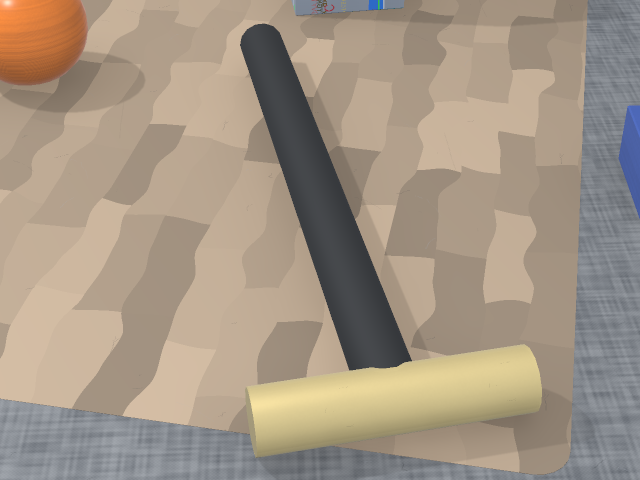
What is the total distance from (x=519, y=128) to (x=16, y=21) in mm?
277

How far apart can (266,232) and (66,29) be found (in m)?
0.18

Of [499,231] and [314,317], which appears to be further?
[499,231]

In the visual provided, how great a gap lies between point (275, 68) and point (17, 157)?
145mm

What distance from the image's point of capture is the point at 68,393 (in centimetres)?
47.1

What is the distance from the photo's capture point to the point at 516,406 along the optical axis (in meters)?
0.45

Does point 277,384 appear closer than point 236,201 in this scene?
Yes

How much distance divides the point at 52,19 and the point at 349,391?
31.0cm

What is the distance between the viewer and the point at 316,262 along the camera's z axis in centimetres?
51.2

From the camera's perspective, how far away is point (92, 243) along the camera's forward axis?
55.1 centimetres

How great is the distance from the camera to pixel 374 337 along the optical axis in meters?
0.46

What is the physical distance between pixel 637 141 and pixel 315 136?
0.16 m

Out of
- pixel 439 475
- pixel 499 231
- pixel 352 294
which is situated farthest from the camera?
pixel 499 231

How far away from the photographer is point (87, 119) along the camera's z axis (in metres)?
0.64

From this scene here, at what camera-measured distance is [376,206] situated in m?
0.57

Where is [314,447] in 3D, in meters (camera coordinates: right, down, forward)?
(-0.002, 0.078, 0.438)

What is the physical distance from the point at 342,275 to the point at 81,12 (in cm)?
26.0

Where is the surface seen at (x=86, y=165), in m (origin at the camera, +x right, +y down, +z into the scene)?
(-0.121, -0.039, 0.605)

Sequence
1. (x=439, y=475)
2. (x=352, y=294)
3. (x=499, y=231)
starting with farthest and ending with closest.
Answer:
(x=499, y=231) > (x=352, y=294) > (x=439, y=475)

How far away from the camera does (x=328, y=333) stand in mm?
499

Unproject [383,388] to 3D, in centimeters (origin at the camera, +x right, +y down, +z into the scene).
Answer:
(2.4, 5.5, 43.6)

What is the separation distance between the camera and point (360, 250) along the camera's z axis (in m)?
0.51

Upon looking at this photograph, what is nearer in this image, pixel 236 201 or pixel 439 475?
pixel 439 475
